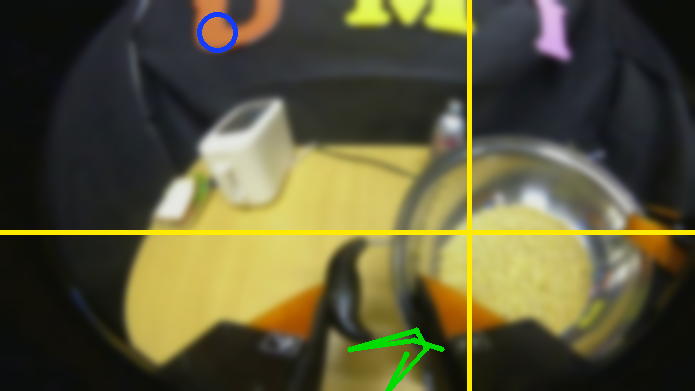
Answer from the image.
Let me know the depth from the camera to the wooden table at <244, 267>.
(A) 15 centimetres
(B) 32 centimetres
B
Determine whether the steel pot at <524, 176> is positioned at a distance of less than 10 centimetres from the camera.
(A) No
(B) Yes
A
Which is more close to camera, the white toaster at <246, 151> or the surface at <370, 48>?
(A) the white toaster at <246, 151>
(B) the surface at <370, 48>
A
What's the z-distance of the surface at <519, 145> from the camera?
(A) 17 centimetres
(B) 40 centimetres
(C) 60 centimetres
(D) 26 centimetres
A
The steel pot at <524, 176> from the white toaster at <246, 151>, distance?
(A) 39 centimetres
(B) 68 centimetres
A
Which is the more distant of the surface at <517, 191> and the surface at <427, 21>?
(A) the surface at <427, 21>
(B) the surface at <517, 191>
A
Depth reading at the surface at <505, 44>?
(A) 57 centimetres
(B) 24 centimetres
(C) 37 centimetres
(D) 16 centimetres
C
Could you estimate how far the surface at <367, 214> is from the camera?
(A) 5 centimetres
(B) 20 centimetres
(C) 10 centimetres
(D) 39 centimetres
D
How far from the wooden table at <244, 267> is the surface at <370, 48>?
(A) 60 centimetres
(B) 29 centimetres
A
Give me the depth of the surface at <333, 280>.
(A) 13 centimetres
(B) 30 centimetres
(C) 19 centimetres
A
